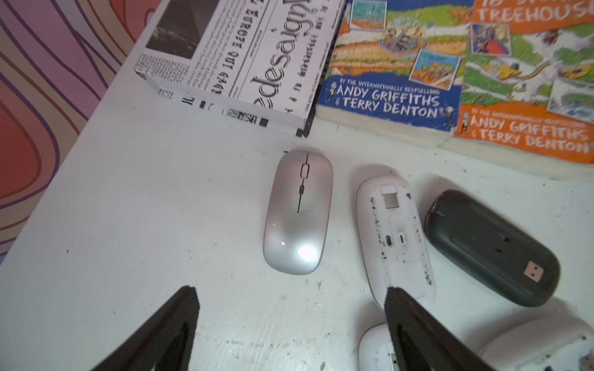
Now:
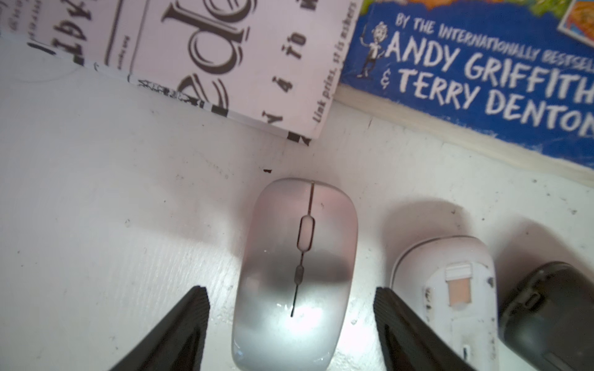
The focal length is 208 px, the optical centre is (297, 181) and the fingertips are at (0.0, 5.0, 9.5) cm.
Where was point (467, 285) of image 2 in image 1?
[395, 197]
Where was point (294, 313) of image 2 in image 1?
[299, 211]
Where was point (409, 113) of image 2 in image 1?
[350, 115]
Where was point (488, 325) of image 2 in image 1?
[412, 220]
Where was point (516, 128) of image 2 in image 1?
[398, 116]
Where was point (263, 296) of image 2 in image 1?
[283, 202]
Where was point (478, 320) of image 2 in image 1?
[406, 217]
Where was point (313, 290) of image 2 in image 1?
[310, 199]
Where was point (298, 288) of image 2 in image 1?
[301, 197]
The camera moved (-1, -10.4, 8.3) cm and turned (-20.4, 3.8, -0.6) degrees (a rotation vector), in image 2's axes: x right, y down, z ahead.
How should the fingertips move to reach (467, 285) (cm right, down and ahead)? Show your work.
In image 1: (395, 197)
Lens distortion: small
Corrected for the turn = (395, 197) rotated by (20.4, -3.8, 0.6) degrees = (382, 123)
Parallax in y = 123 − 285 = -162 px
Pixels from centre = 123 − 181 = -58 px
Depth = (focal length × move down − pixels from centre × move ahead) ÷ parallax = (208 × (-10.4) − (-58) × 8.3) ÷ (-162) = (-2163.2 − (-481.4)) ÷ (-162) = -1681.8 ÷ (-162) = 10.4 cm
Right of the camera ≈ 8.5 cm
Down from the camera ≈ 4.9 cm
Offset = (right, down, depth) − fingertips = (8.5, 4.9, 10.4) − (0.0, 5.0, 9.5) = (8.5, -0.1, 0.9) cm
Would closing now pinch that exact spot? no
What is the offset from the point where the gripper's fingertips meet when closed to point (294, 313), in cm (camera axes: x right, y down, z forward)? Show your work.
In image 1: (299, 211)
Lens distortion: small
Corrected for the turn = (299, 211) rotated by (20.4, -3.8, 0.6) degrees = (285, 136)
Parallax in y = 136 − 313 = -177 px
Pixels from centre = 136 − 181 = -45 px
Depth = (focal length × move down − pixels from centre × move ahead) ÷ parallax = (208 × (-10.4) − (-45) × 8.3) ÷ (-177) = (-2163.2 − (-373.5)) ÷ (-177) = -1789.7 ÷ (-177) = 10.1 cm
Right of the camera ≈ -0.2 cm
Down from the camera ≈ 6.0 cm
Offset = (right, down, depth) − fingertips = (-0.2, 6.0, 10.1) − (0.0, 5.0, 9.5) = (-0.2, 1.0, 0.6) cm
Would closing now pinch that exact spot? maybe
